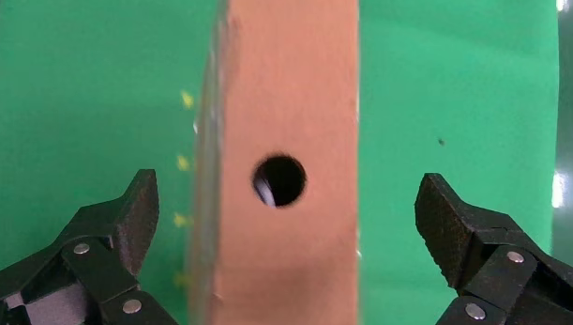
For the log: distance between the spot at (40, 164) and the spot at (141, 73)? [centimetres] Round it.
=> Around 12cm, point to point.
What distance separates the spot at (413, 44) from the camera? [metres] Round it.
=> The depth is 0.44m.
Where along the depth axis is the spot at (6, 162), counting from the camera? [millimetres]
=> Roughly 347mm.
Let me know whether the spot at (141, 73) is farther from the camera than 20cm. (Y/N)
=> Y
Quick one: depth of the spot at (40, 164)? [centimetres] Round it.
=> Looks like 35cm.
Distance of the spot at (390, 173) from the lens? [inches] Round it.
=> About 17in.
